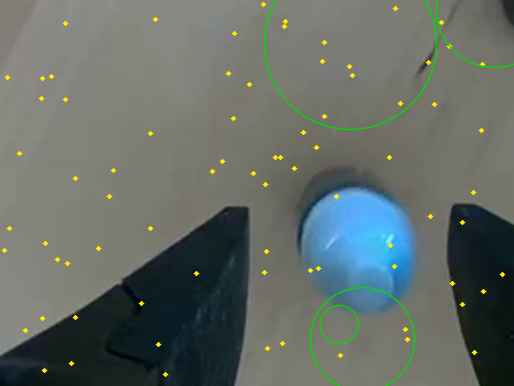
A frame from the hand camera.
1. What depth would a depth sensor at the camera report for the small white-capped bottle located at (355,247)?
around 9.5cm
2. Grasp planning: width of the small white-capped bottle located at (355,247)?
around 1.8cm
